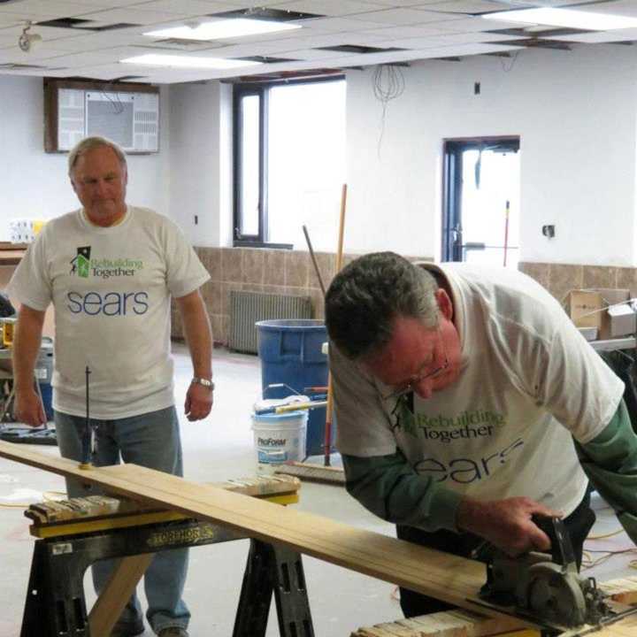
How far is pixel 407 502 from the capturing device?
219 centimetres

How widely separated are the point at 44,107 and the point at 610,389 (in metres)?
10.1

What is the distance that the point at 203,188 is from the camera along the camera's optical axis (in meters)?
12.2

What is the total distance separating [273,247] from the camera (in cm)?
1155

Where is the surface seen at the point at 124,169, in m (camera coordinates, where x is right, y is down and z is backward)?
(-0.59, -0.45, -3.88)

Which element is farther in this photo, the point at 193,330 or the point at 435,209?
the point at 435,209

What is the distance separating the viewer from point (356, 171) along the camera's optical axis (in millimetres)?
10594

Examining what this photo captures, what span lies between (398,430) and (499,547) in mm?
348

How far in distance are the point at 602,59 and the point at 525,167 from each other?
98 cm

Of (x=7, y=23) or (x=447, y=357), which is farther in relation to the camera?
(x=7, y=23)

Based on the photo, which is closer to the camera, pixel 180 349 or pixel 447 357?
pixel 447 357

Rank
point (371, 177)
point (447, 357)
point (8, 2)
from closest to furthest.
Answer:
point (447, 357)
point (8, 2)
point (371, 177)

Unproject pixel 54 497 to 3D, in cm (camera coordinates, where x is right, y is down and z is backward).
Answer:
(-120, 81, -582)

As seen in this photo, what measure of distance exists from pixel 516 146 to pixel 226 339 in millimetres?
3600

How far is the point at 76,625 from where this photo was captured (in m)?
2.76

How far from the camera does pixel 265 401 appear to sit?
6.67 metres

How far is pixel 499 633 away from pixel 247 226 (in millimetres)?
10078

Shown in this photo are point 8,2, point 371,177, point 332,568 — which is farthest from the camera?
point 371,177

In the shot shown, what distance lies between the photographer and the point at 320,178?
36.6 feet

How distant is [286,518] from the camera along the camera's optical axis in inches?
103

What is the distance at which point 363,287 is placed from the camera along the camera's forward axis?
1.92 m

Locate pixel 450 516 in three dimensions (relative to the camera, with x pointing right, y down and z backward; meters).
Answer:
(0.22, 0.33, -2.15)

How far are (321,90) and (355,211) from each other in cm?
127
